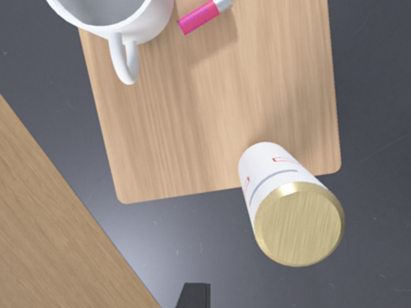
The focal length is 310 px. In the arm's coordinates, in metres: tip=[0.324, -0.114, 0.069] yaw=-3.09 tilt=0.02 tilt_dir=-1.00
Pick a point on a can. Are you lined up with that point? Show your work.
Can: at (289, 207)
Going straight down, the gripper lands at: (303, 227)
Gap right in the picture ≈ -0.008 m
Gap up in the picture ≈ 0.012 m
Picture right, in the arm's axes = (cos(yaw), sin(yaw)) = (cos(-3.09), sin(-3.09)) = (-0.999, -0.052)
Picture up, in the arm's axes = (-sin(yaw), cos(yaw)) = (0.052, -0.999)
Move = gap right × picture right + gap up × picture up = -0.008 × (-0.999, -0.052) + 0.012 × (0.052, -0.999) = (0.009, -0.012) m
Goal = tip + move = (0.324, -0.114) + (0.009, -0.012) = (0.333, -0.126) m
Distance to move = √(0.009² + (-0.012)²) = 0.015 m
Lined up (within 0.02 m)? 0.015 < 0.02, so yes
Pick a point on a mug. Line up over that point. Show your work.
Mug: at (113, 7)
Going straight down, the gripper lands at: (303, 227)
Gap right in the picture ≈ -0.145 m
Gap up in the picture ≈ 0.146 m
Picture right, in the arm's axes = (cos(yaw), sin(yaw)) = (cos(-3.09), sin(-3.09)) = (-0.999, -0.052)
Picture up, in the arm's axes = (-sin(yaw), cos(yaw)) = (0.052, -0.999)
Move = gap right × picture right + gap up × picture up = -0.145 × (-0.999, -0.052) + 0.146 × (0.052, -0.999) = (0.152, -0.138) m
Goal = tip + move = (0.324, -0.114) + (0.152, -0.138) = (0.476, -0.252) m
Distance to move = √(0.152² + (-0.138)²) = 0.205 m
Already lined up (within 0.02 m)? 0.205 ≥ 0.02, so no
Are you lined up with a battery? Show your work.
Battery: at (204, 13)
Going straight down, the gripper lands at: (303, 227)
Gap right in the picture ≈ -0.062 m
Gap up in the picture ≈ 0.139 m
Picture right, in the arm's axes = (cos(yaw), sin(yaw)) = (cos(-3.09), sin(-3.09)) = (-0.999, -0.052)
Picture up, in the arm's axes = (-sin(yaw), cos(yaw)) = (0.052, -0.999)
Move = gap right × picture right + gap up × picture up = -0.062 × (-0.999, -0.052) + 0.139 × (0.052, -0.999) = (0.069, -0.136) m
Goal = tip + move = (0.324, -0.114) + (0.069, -0.136) = (0.393, -0.250) m
Distance to move = √(0.069² + (-0.136)²) = 0.153 m
Lined up (within 0.02 m)? 0.153 ≥ 0.02, so no
